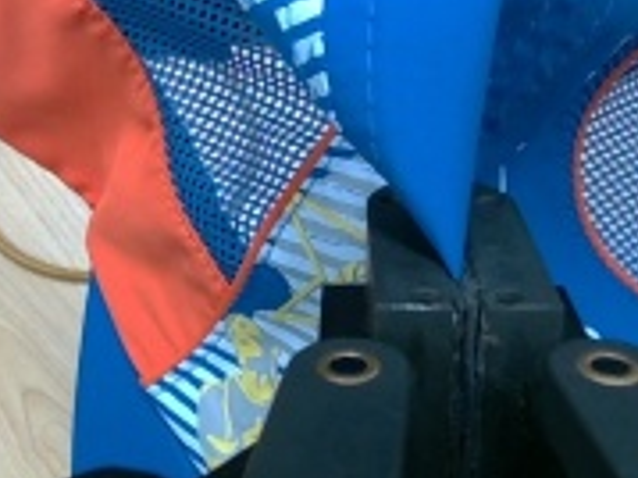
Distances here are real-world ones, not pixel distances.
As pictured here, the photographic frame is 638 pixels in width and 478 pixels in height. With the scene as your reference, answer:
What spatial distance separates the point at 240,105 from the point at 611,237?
6.8 cm

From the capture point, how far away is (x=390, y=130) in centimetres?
9.4

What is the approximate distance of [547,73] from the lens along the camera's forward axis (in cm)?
12.1

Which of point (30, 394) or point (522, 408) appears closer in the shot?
point (522, 408)

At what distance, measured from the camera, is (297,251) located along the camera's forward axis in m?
0.133

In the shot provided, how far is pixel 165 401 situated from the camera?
14.5cm

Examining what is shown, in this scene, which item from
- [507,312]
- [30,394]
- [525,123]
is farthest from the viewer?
[30,394]

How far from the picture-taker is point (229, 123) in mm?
135

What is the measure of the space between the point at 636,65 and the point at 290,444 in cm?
9.5

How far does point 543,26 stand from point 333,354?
0.067 meters

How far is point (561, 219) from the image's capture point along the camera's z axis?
0.426 feet

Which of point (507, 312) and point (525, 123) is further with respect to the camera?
point (525, 123)

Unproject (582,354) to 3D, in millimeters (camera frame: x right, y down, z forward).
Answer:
(26, 11, 74)

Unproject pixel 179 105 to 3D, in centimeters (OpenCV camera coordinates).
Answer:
(-2.5, -2.4, 13.9)

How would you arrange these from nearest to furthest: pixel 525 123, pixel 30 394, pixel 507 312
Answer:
pixel 507 312 → pixel 525 123 → pixel 30 394

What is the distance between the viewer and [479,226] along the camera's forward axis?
100 millimetres

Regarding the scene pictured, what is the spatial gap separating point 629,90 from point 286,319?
0.070m

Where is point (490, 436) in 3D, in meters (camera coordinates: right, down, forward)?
(0.018, 0.021, 0.083)

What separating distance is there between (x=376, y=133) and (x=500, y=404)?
35 millimetres

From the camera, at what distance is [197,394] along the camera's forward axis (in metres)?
0.141

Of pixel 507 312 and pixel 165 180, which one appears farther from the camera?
pixel 165 180

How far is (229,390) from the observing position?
138mm
